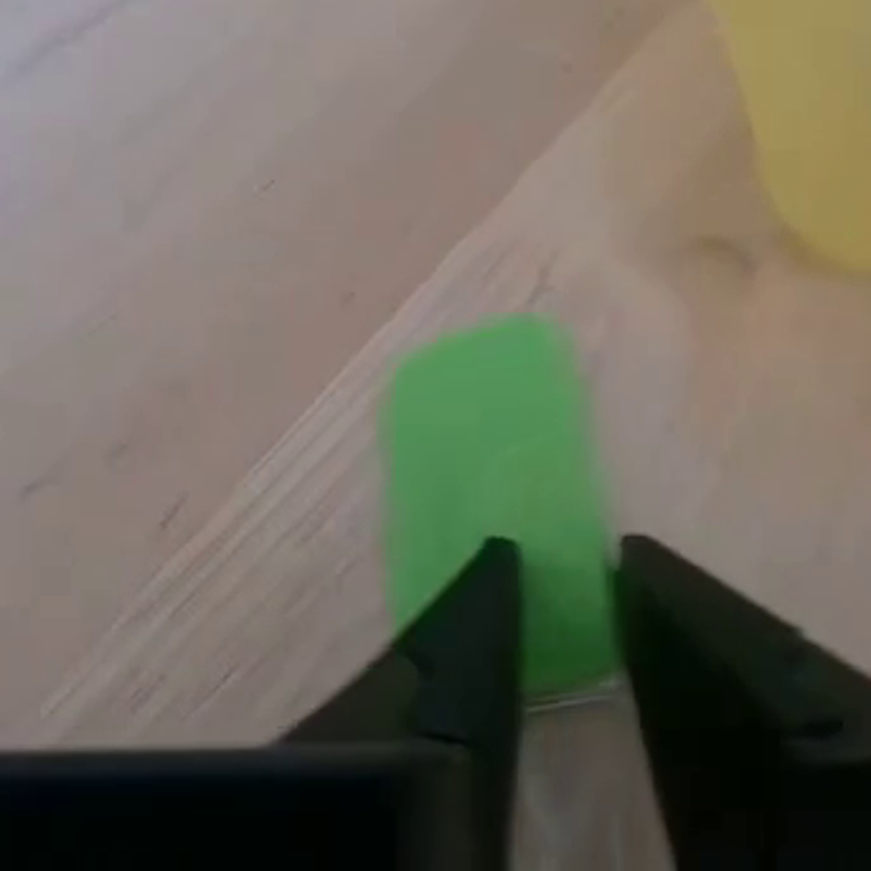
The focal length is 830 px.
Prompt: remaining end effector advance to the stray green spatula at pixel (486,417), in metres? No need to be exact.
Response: About 0.01 m

